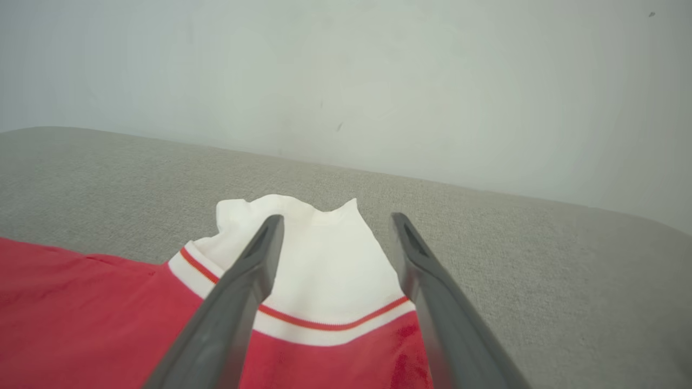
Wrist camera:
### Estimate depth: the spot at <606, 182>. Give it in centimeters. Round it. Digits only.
41

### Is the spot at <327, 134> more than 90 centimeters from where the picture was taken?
no

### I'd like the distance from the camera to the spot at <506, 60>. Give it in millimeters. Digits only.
363

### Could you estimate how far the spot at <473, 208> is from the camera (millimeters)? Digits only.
279

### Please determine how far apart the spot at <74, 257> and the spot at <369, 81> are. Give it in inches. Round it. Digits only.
16

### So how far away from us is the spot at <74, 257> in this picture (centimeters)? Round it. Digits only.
18

